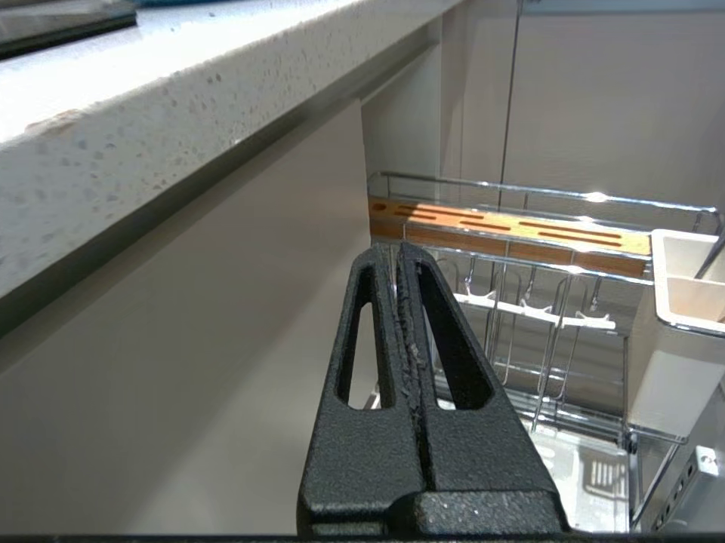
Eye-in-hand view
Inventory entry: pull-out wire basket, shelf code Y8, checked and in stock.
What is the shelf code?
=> Y8
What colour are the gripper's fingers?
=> The gripper's fingers are black.
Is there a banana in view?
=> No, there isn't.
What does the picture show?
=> A black gripper points toward a pull-out wire rack with a wooden slotted strip and a white container, beneath a speckled pale countertop.
Work out how far the dish rack located at (x=531, y=249) is from the camera's viewpoint.
=> ~22.4 inches
